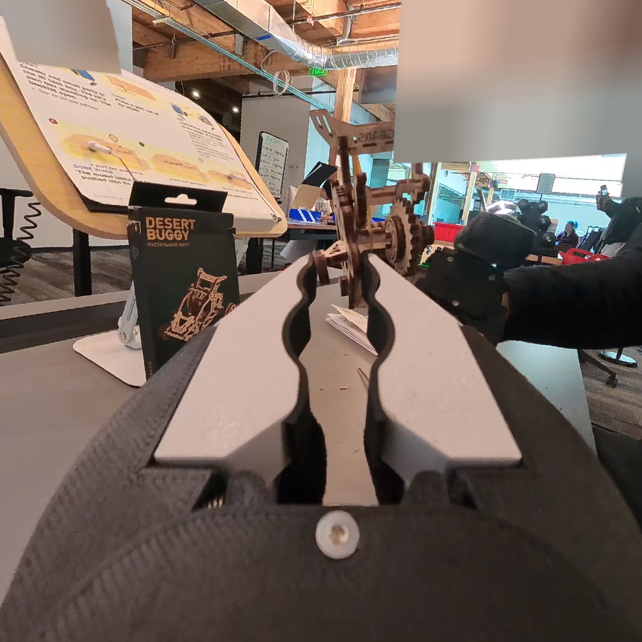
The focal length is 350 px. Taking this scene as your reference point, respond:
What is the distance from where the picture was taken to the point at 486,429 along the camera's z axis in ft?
0.222

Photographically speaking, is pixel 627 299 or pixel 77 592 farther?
pixel 627 299

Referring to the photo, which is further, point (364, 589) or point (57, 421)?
point (57, 421)

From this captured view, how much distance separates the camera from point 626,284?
0.396m

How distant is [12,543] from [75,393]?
164 mm

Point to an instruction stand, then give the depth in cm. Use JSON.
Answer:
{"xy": [128, 147], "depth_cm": 37.5}

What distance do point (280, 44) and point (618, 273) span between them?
185.22 inches

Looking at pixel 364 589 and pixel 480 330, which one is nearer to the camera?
pixel 364 589

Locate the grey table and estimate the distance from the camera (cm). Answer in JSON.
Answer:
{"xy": [16, 417], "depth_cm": 31.3}

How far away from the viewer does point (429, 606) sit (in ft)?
0.148

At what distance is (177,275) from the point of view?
1.065ft

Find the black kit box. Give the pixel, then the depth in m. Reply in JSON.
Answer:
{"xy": [184, 282], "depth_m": 0.330}

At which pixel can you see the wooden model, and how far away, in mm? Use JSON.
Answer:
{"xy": [374, 224], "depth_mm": 150}

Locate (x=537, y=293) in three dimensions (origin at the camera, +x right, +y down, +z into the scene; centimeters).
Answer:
(26.4, -3.6, 40.4)

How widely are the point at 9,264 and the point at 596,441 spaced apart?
6.204 ft

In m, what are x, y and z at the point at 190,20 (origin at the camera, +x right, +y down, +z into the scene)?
(-1.779, -4.157, 4.549)

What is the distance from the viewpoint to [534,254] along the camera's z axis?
5.880 feet

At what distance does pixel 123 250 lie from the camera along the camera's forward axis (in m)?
4.721

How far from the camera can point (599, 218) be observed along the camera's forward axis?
13.854 ft

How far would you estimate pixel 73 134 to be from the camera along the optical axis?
0.330 metres

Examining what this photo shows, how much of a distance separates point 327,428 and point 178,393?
0.889 feet
